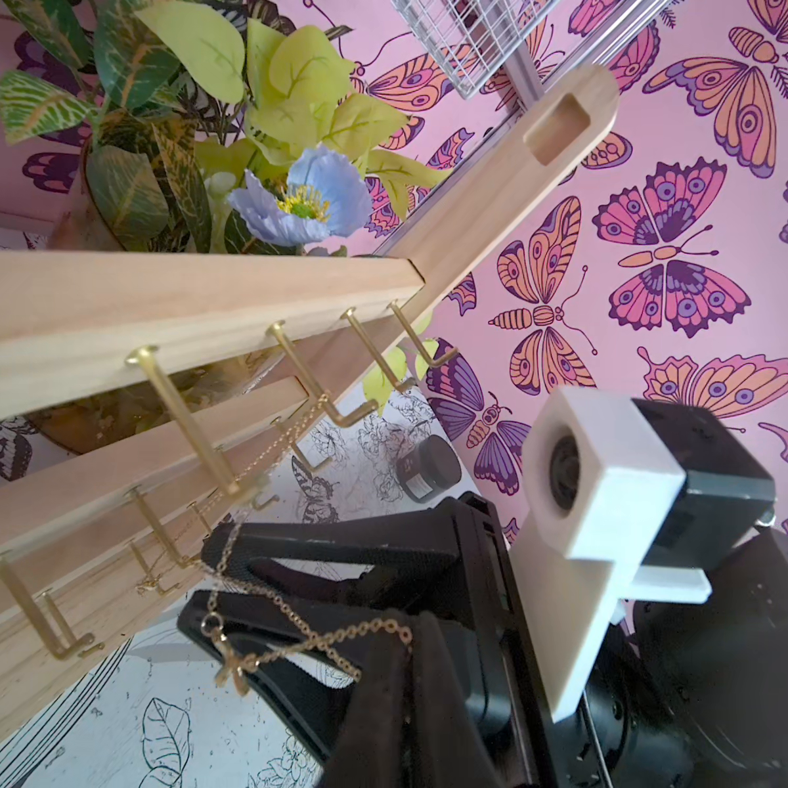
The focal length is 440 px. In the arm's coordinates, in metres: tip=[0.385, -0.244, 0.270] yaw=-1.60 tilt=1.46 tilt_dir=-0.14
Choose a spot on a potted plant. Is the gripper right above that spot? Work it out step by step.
Potted plant: at (184, 143)
Going straight down, the gripper lands at: (271, 710)
Error right in the image ≈ -0.123 m
Error up in the image ≈ 0.202 m
Image right, in the arm's axes = (cos(yaw), sin(yaw)) = (cos(-1.60), sin(-1.60)) = (-0.029, -1.000)
Image up, in the arm's axes = (-sin(yaw), cos(yaw)) = (1.000, -0.029)
Move = error right × image right + error up × image up = -0.123 × (-0.029, -1.000) + 0.202 × (1.000, -0.029) = (0.206, 0.117) m
Goal = tip + move = (0.385, -0.244) + (0.206, 0.117) = (0.591, -0.127) m
Distance to move = √(0.206² + 0.117²) = 0.237 m
Lined up (within 0.02 m)? 0.237 ≥ 0.02, so no
